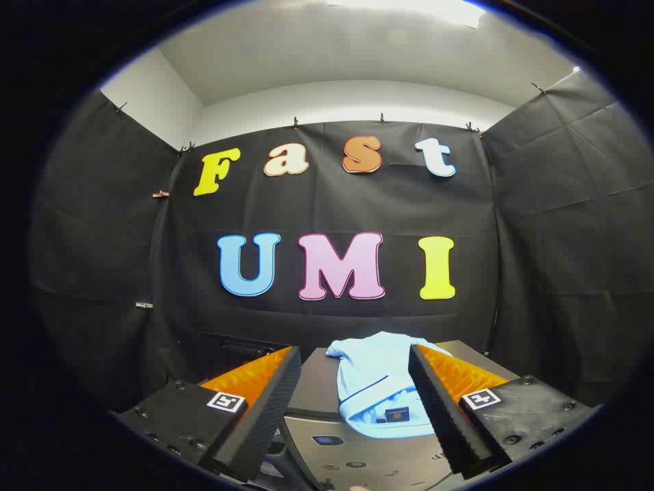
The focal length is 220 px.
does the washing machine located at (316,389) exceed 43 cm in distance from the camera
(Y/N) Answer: N
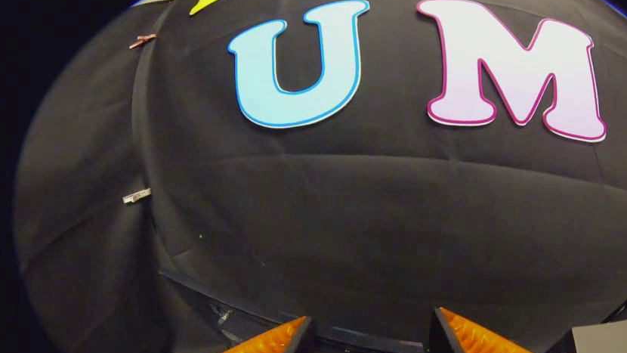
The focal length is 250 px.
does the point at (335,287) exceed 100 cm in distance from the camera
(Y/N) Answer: N
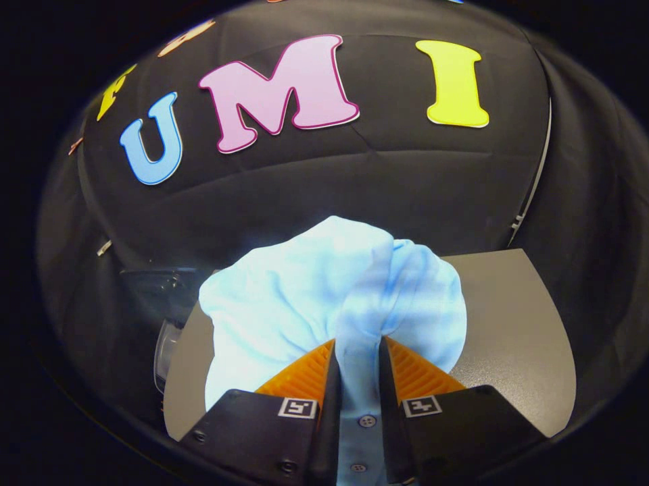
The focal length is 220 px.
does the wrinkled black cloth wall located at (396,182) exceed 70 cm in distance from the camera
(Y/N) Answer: N
